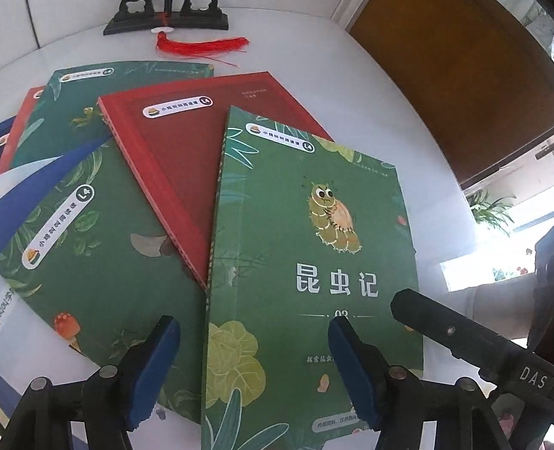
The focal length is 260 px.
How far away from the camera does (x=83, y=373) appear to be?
84 mm

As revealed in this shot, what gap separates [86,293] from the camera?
0.10m

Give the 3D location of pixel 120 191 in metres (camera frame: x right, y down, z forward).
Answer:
(-0.084, -0.020, 0.123)

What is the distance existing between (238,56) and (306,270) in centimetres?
23.6

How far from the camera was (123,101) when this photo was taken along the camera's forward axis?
0.460ft

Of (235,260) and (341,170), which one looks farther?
(341,170)

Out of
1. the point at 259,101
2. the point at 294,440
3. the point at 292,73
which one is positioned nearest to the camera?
the point at 294,440

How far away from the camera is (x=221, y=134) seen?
0.562 ft

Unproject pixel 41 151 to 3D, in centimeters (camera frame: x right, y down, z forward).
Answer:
(-16.9, -6.1, 12.7)

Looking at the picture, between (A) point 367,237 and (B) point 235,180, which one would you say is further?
(A) point 367,237

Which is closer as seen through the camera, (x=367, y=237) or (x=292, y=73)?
(x=367, y=237)

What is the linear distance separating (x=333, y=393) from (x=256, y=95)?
0.764 feet

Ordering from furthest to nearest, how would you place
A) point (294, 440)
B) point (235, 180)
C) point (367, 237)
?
point (367, 237), point (235, 180), point (294, 440)

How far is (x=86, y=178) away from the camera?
11.5 cm

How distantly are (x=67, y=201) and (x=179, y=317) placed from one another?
8.8 cm

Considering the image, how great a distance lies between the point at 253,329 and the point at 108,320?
0.07m

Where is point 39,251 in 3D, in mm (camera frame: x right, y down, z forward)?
(-118, 9, 90)

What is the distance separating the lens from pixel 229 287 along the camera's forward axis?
0.414 feet

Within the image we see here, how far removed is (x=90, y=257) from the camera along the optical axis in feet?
0.34

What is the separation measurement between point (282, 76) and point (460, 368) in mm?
368

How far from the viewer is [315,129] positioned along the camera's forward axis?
0.22 meters

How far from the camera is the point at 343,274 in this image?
16.2 centimetres

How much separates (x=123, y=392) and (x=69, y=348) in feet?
0.21
